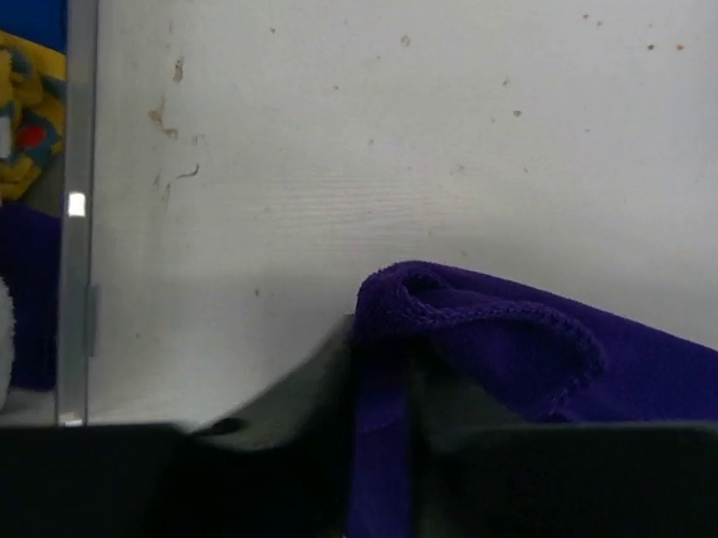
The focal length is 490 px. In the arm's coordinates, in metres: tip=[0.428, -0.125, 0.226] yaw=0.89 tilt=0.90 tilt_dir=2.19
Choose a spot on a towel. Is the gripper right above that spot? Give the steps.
Towel: pixel (32, 69)
Going straight down, the gripper lands at: (299, 278)
Error right in the picture: about -0.146 m
Error up in the picture: about 0.116 m
Picture right, in the arm's axes = (cos(yaw), sin(yaw)) = (cos(0.89), sin(0.89)) = (0.629, 0.777)
Picture up, in the arm's axes = (-sin(yaw), cos(yaw)) = (-0.777, 0.629)
Move = error right * picture right + error up * picture up = -0.146 * (0.629, 0.777) + 0.116 * (-0.777, 0.629) = (-0.182, -0.040) m
New position = tip + move = (0.428, -0.125) + (-0.182, -0.040) = (0.246, -0.165) m
Length of the move = sqrt((-0.182)^2 + (-0.040)^2) = 0.186 m
Lined up (within 0.02 m)? 0.186 >= 0.02, so no
